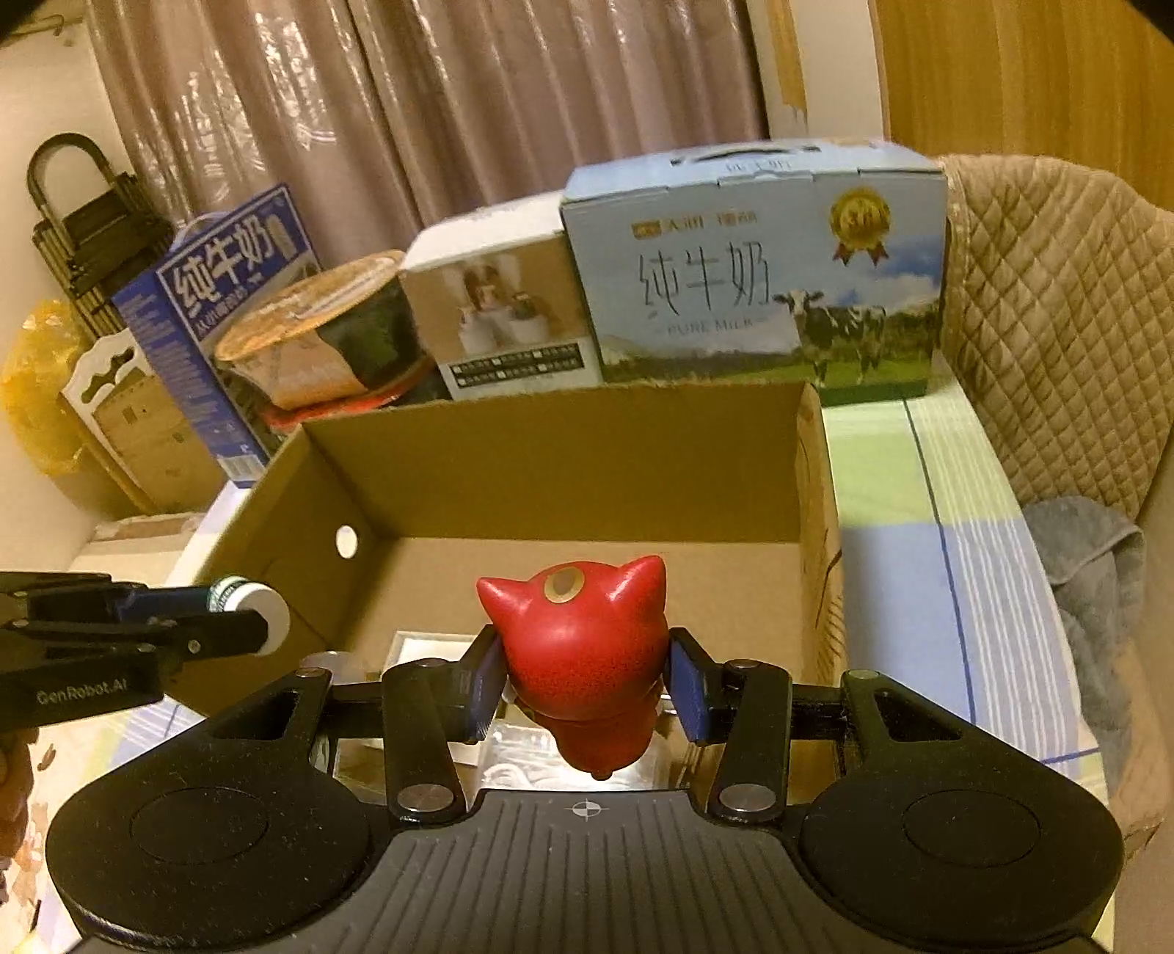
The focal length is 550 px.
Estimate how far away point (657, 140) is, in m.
1.030
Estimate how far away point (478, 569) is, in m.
0.387
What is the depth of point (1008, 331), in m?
0.395
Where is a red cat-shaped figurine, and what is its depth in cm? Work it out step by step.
Location: (585, 630)
Endpoints: (512, 683), (665, 656)
Apparent size = √((665 − 512)² + (683 − 656)²) = 155 px
Physical size ≈ 3.6 cm
Depth = focal length × physical size / apparent size = 550 × 3.6 / 155 = 12.8 cm
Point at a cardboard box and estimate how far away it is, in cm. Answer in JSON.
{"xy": [784, 260], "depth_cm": 32.8}
